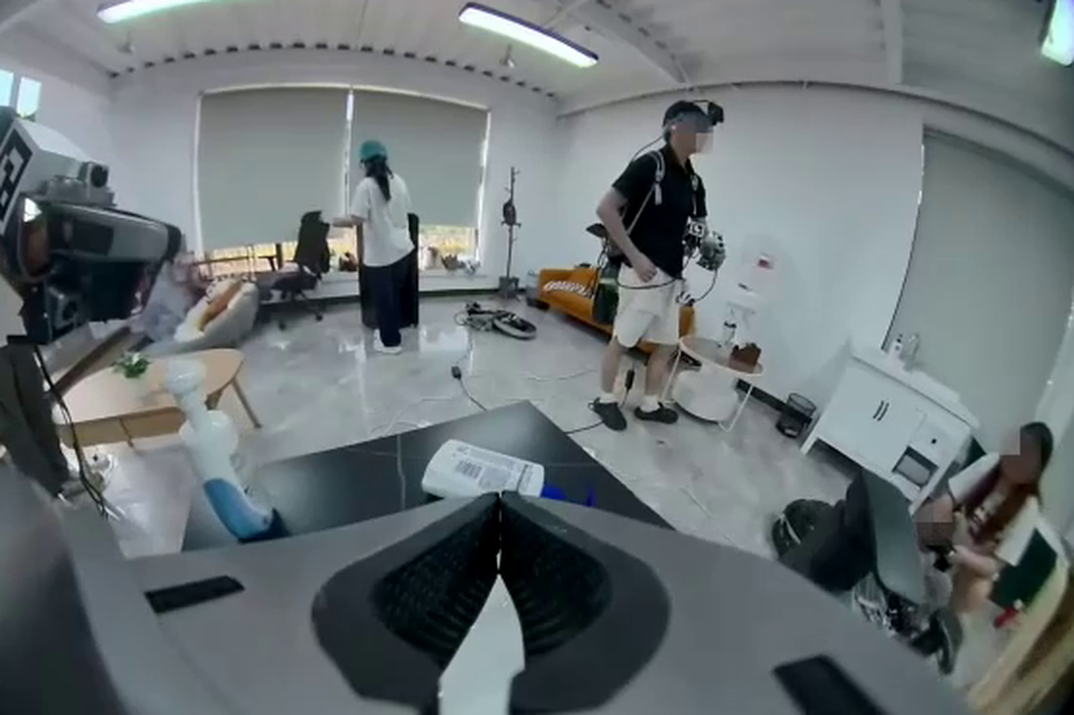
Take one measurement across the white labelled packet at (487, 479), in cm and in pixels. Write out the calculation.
Real size ≈ 11.9 cm
Endpoints: (428, 463), (540, 494)
Size in the image = √((540 - 428)² + (494 - 463)²) = 116 px
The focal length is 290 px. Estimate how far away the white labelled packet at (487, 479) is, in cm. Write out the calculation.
Distance = focal length · real size / size in the image = 290 · 11.9 / 116 = 29.8 cm
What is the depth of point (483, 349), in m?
2.470
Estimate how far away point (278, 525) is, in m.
0.223
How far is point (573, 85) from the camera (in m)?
2.795
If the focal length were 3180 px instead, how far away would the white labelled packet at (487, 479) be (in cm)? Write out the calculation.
Distance = focal length · real size / size in the image = 3180 · 11.9 / 116 = 326.2 cm
